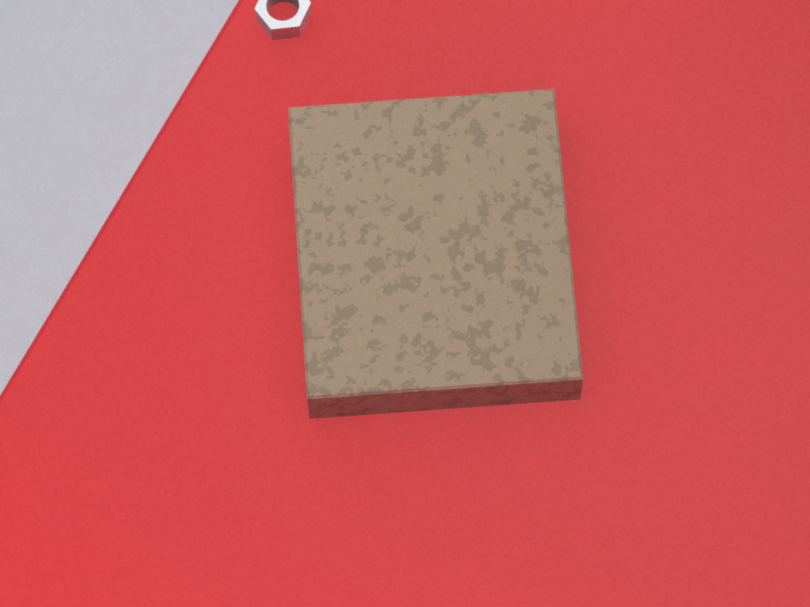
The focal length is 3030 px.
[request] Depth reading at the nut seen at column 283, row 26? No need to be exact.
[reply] around 0.99 meters
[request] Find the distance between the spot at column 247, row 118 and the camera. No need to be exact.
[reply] around 0.99 meters
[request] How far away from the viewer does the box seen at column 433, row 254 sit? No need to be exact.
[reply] around 0.95 meters
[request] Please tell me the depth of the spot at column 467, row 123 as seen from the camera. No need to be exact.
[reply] around 0.96 meters
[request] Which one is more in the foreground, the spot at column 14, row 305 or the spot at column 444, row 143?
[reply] the spot at column 444, row 143
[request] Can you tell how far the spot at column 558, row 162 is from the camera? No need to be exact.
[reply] around 0.96 meters
